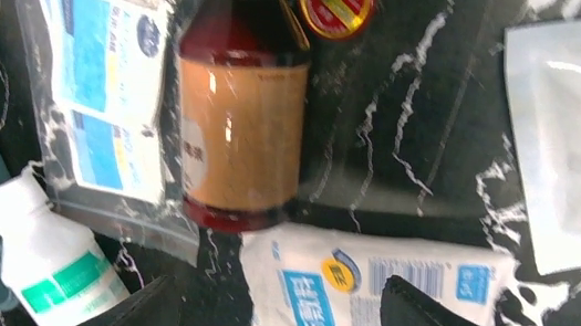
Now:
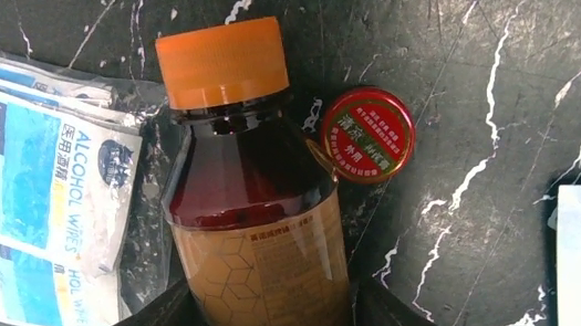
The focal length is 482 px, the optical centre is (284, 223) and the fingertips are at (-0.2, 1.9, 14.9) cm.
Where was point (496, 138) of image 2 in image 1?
out of view
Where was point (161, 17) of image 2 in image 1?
out of view
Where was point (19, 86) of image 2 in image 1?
out of view
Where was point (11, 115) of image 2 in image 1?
[77, 2]
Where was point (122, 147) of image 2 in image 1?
[153, 21]
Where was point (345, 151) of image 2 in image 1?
[318, 12]
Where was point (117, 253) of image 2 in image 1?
[155, 111]
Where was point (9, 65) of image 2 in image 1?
out of view
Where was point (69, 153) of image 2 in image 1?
[116, 29]
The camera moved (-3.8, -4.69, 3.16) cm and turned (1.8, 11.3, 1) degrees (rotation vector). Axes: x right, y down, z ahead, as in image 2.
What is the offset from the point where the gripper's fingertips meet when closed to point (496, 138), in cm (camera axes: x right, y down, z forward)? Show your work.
In image 1: out of view, so can't triangulate
Depth ≈ 13.4 cm
Right of the camera = (x − centre x) × depth ÷ focal length = (496 − 284) × 13.4 ÷ 482 = 5.9 cm
Down from the camera = (y − centre y) × depth ÷ focal length = (138 − 223) × 13.4 ÷ 482 = -2.4 cm
From the fingertips = (right, down, depth) − fingertips = (5.9, -2.4, 13.4) − (-0.2, 1.9, 14.9) = (6.1, -4.3, -1.5) cm
Between the fingers? no
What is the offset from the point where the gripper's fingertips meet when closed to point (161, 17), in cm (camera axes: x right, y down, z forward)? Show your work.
In image 1: out of view, so can't triangulate
Depth ≈ 13.1 cm
Right of the camera = (x − centre x) × depth ÷ focal length = (161 − 284) × 13.1 ÷ 482 = -3.3 cm
Down from the camera = (y − centre y) × depth ÷ focal length = (17 − 223) × 13.1 ÷ 482 = -5.6 cm
From the fingertips = (right, down, depth) − fingertips = (-3.3, -5.6, 13.1) − (-0.2, 1.9, 14.9) = (-3.1, -7.5, -1.8) cm
Between the fingers? no
